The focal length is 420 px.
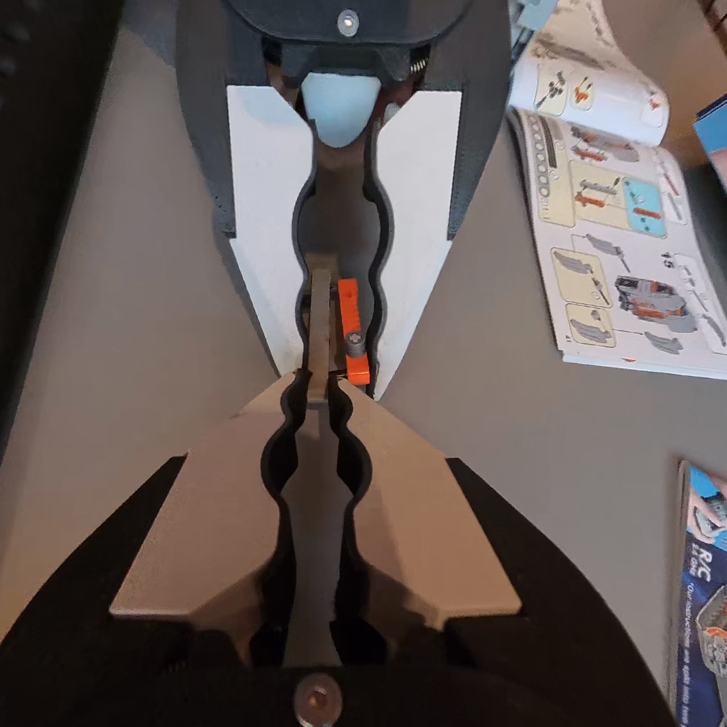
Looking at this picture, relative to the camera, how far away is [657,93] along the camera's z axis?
13.56 inches

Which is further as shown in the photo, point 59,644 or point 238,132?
point 238,132

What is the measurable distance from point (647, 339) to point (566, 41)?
25.7 cm

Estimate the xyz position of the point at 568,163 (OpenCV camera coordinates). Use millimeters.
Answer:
(124, -119, 288)

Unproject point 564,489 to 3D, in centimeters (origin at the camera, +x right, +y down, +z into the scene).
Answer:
(8.8, 5.8, 18.9)

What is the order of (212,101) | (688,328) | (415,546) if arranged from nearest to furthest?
1. (415,546)
2. (212,101)
3. (688,328)

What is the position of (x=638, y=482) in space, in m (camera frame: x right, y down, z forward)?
(0.128, 0.058, 0.203)

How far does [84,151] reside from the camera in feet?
0.623

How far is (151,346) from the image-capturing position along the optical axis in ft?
0.520

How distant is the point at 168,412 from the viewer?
0.149 meters

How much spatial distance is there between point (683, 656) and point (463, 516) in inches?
6.52

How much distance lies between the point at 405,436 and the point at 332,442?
0.225 ft

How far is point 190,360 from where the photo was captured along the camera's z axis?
0.161 m

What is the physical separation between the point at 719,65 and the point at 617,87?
203 millimetres

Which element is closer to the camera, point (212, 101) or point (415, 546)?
point (415, 546)

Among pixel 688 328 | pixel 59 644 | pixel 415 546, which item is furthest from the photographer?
pixel 688 328

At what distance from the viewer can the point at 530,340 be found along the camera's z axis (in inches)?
8.79

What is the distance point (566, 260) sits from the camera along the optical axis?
0.257m

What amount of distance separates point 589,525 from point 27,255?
0.251 m

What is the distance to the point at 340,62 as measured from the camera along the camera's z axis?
13.7cm

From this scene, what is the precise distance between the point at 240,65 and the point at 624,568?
232 millimetres

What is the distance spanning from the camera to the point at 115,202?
0.183 m
